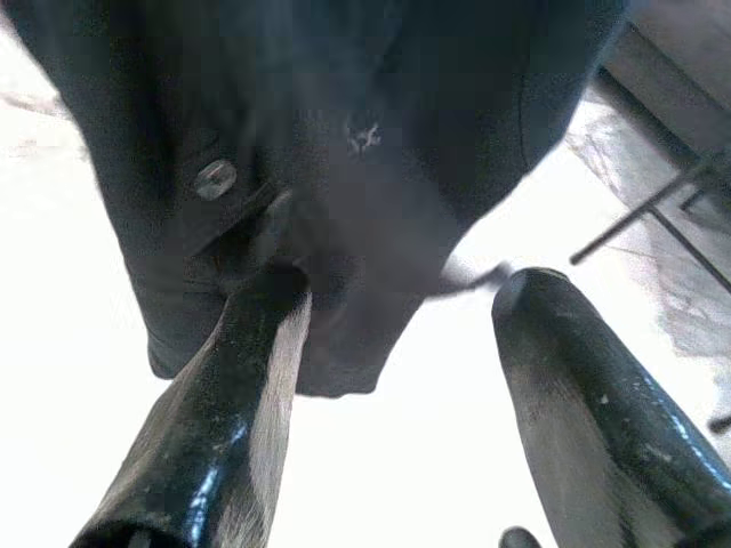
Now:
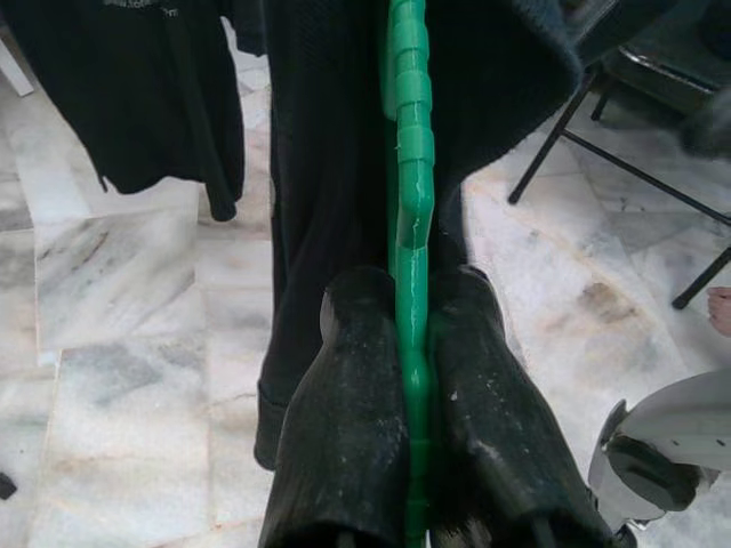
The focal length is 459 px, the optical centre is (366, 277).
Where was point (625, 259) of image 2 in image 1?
[673, 360]
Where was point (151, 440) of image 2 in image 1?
[134, 372]
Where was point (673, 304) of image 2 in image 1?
[712, 426]
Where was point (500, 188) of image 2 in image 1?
[565, 245]
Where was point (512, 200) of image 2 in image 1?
[572, 260]
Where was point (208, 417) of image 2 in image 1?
hidden
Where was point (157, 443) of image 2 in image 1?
[139, 378]
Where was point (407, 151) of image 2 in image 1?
moved
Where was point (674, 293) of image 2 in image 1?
[715, 414]
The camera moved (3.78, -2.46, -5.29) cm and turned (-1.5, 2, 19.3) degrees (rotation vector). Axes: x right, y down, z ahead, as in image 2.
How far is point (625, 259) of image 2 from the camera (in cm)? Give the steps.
Same point in image 1: (673, 360)
Lens distortion: small
Corrected for the turn = (673, 360) rotated by (1.5, -2, -19.3) degrees = (658, 245)
Shift in x = 658 − 625 = 33 px
Pixels from centre = 658 − 366 = 292 px
Depth = (focal length × move right − pixels from centre × move ahead) ÷ shift = (459 × 3.78 − 292 × (-5.29)) ÷ 33 = (1735.02 − (-1544.68)) ÷ 33 = 3279.7 ÷ 33 = 99.4 cm
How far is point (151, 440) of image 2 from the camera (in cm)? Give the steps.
Same point in image 1: (134, 372)
Lens distortion: small
Corrected for the turn = (134, 372) rotated by (1.5, -2, -19.3) degrees = (159, 436)
Shift in x = 159 − 151 = 8 px, too small to triangulate
Estimated depth ≈ 75.0 cm
